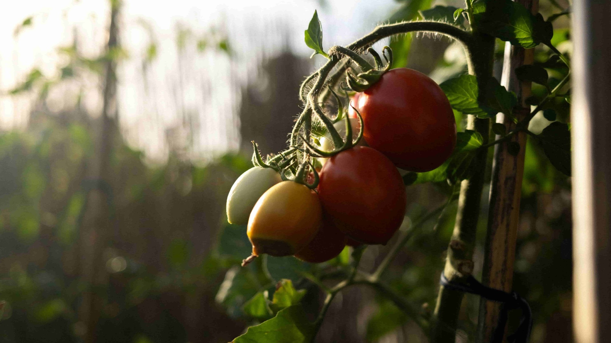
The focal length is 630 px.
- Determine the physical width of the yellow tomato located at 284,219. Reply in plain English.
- Just about 4.6 centimeters.
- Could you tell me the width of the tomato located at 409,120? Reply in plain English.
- 5.8 centimeters or so.
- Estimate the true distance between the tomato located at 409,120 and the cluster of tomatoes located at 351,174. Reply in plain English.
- Roughly 4.4 centimeters in a straight line.
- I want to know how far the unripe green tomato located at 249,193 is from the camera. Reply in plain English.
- Roughly 35.8 centimeters.
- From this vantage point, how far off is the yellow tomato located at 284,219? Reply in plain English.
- Close to 32.5 centimeters.
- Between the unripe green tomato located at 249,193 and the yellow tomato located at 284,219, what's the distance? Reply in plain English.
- I get 4.2 centimeters.
